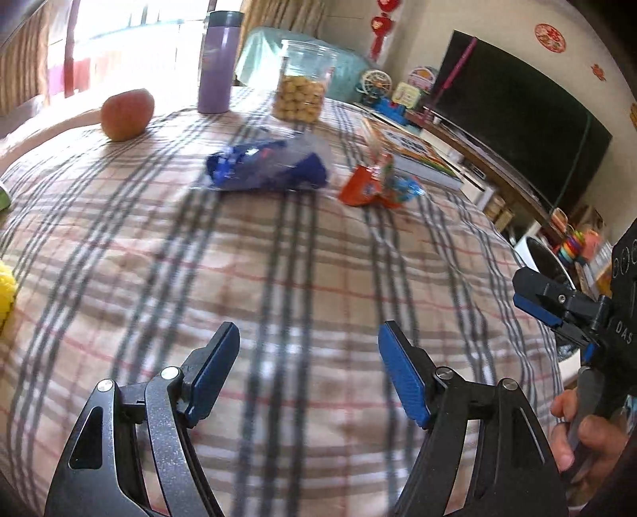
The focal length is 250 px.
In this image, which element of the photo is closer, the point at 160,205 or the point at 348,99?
the point at 160,205

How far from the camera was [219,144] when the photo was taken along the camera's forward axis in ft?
0.877

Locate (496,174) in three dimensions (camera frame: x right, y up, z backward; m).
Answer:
(1.068, 0.489, -1.014)

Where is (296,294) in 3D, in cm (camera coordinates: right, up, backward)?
(-0.6, -2.1, -15.8)

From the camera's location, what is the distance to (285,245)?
180mm

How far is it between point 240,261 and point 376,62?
2.224m

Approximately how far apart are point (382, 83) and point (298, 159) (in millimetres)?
1877

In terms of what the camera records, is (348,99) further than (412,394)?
Yes

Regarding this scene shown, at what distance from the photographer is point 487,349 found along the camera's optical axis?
0.155 m

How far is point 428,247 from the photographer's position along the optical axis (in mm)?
220

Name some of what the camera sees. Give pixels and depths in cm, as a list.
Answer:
- crumpled blue wrapper (266, 167): 17.9 cm
- orange-red wrapper (372, 188): 22.2 cm
- plaid tablecloth (279, 279): 16.2 cm
- apple (127, 115): 22.7 cm
- purple flask (216, 63): 28.2 cm

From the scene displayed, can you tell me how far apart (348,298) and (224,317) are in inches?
3.24

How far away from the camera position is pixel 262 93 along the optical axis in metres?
0.492

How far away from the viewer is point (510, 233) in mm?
1150

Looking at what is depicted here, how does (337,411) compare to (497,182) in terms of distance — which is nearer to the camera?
(337,411)

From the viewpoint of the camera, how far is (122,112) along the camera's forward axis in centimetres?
21.9

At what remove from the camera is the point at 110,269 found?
130 millimetres

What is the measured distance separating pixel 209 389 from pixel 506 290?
29.9 cm
